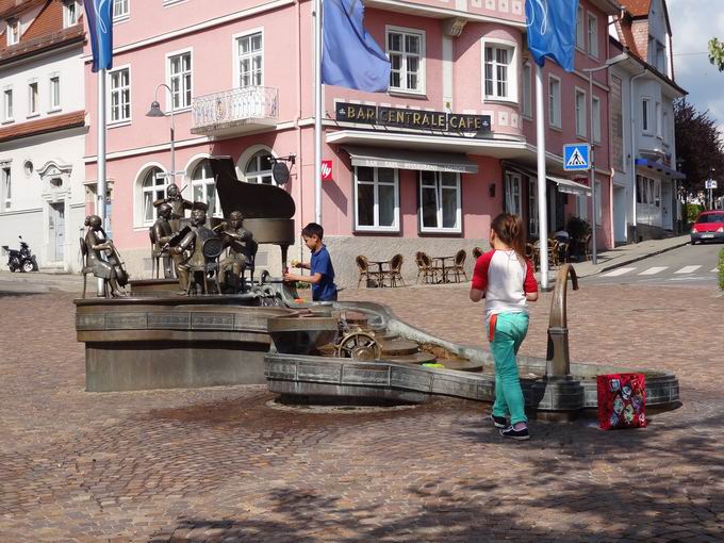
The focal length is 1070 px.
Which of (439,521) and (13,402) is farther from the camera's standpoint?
(13,402)

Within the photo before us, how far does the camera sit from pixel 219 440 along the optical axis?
783cm

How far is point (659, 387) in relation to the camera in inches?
326

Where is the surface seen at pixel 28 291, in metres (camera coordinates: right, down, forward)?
(-8.42, 0.50, 27.03)

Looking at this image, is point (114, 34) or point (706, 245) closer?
point (114, 34)

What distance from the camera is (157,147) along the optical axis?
32875mm

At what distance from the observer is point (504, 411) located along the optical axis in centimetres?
759

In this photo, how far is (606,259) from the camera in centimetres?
3550

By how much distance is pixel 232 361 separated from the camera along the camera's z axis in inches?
431

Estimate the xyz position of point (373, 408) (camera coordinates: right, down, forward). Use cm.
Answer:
(9, 114, 896)

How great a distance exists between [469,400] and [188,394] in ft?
10.2

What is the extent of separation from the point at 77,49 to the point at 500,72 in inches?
612

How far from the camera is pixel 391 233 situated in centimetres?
2980

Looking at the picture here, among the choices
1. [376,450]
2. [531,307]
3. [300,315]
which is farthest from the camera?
[531,307]

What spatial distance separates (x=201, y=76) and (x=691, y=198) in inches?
1774

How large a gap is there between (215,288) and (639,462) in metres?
6.30

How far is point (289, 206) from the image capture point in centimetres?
1373

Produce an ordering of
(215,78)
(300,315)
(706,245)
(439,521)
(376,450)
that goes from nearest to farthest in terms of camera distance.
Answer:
(439,521)
(376,450)
(300,315)
(215,78)
(706,245)

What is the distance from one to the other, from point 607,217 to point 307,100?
18.3 m

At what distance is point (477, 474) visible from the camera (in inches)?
247

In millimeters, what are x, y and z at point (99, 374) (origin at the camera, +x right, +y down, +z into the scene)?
(-2682, 1050, 10945)

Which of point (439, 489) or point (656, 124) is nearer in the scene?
point (439, 489)

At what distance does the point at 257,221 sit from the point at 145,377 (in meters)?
2.94
